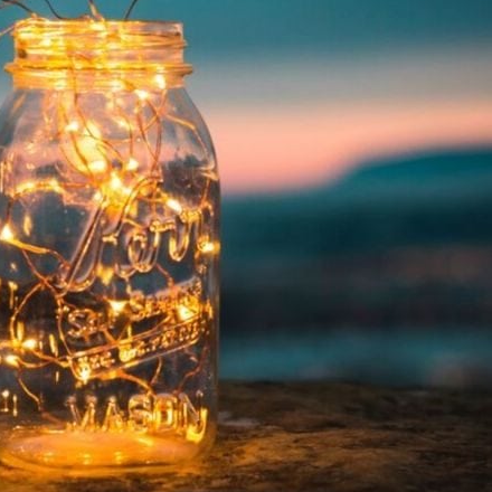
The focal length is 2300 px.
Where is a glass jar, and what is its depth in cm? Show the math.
Pixel: (96, 253)
Endpoints: (93, 471), (100, 20)
Apparent span = sqrt((100 - 93)^2 + (471 - 20)^2) = 451 px
Real span: about 17.2 cm
Distance = focal length * real span / apparent span = 2300 * 17.2 / 451 = 87.7 cm
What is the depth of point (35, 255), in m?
0.883
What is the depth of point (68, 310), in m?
0.872
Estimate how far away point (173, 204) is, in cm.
88.4
